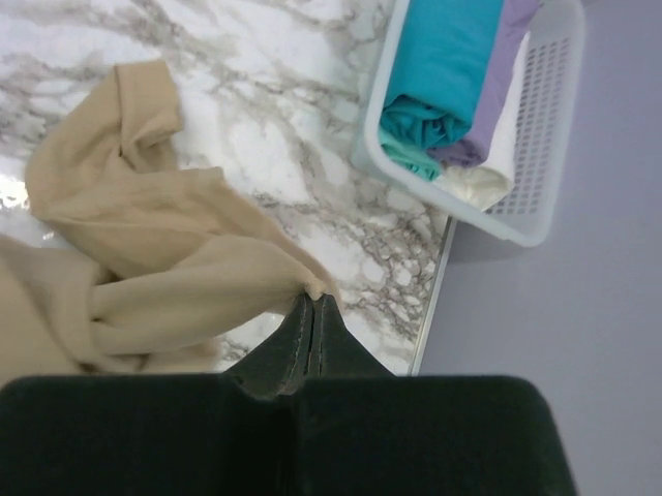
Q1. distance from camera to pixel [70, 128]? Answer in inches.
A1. 12.3 in

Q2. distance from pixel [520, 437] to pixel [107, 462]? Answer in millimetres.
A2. 32 mm

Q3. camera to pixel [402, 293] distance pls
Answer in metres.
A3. 0.496 m

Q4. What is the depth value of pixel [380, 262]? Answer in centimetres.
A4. 48.4 cm

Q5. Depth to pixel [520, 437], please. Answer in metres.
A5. 0.031 m

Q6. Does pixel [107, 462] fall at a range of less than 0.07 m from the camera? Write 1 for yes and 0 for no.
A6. 1

